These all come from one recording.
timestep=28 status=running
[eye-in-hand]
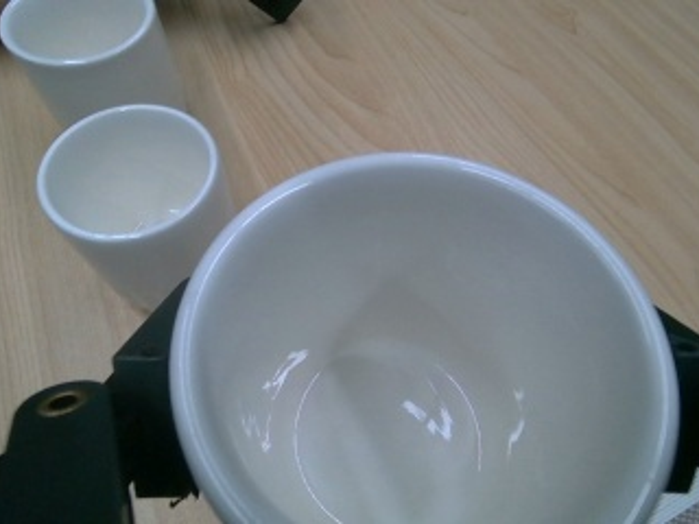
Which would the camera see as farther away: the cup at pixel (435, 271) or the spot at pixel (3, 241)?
spot at pixel (3, 241)

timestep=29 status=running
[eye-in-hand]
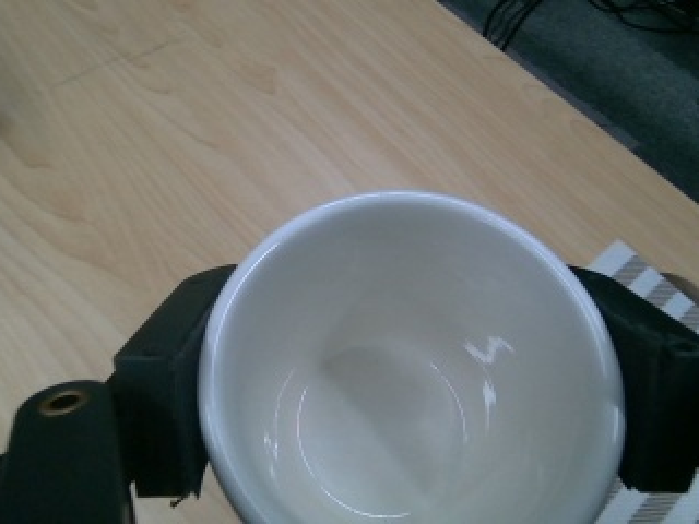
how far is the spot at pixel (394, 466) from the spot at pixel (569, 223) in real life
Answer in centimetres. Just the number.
27.7

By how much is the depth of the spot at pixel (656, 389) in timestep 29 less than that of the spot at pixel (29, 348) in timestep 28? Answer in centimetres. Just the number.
13.5

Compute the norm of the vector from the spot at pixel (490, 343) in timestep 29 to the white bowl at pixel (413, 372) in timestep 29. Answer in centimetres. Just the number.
1.7

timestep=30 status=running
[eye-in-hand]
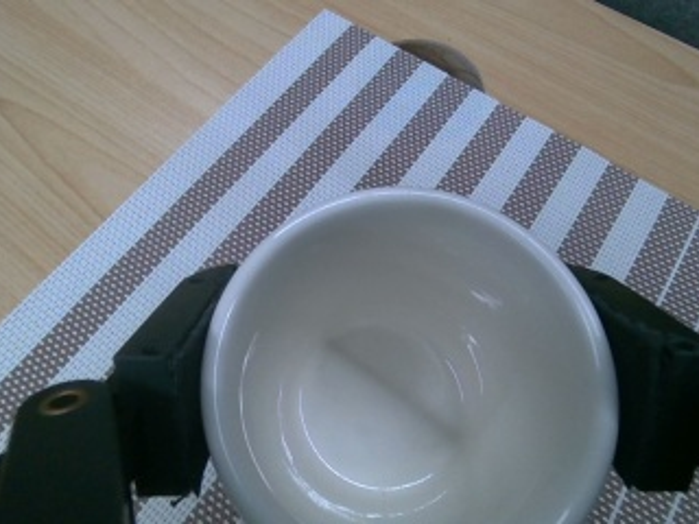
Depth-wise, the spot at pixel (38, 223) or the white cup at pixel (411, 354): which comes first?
white cup at pixel (411, 354)

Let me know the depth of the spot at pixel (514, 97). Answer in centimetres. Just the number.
18.0

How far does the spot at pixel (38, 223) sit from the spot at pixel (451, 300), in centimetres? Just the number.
14.1

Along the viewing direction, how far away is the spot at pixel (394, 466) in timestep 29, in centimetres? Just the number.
9.1

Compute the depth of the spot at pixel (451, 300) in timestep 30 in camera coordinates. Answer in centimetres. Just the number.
9.1

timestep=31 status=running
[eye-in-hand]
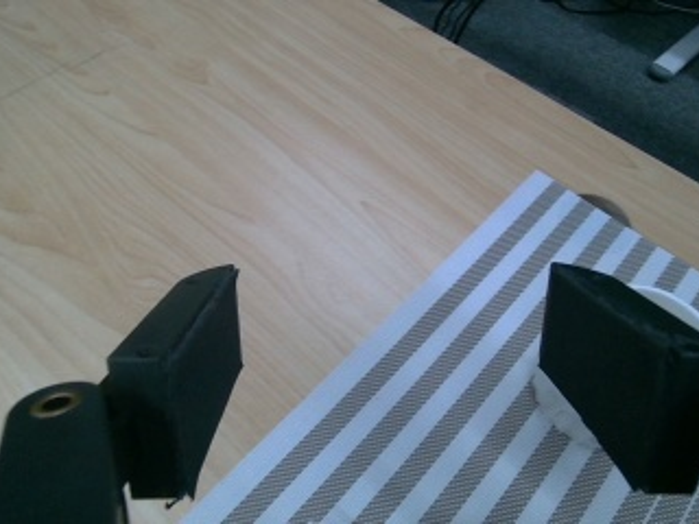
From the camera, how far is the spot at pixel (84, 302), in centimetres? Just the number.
28.4

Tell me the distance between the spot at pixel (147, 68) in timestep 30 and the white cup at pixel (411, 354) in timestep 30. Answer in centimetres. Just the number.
15.7

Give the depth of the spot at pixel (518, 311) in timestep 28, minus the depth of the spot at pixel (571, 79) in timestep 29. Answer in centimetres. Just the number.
-122.0

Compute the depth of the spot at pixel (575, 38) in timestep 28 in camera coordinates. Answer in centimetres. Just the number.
32.5

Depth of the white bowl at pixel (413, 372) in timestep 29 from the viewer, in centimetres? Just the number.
9.7

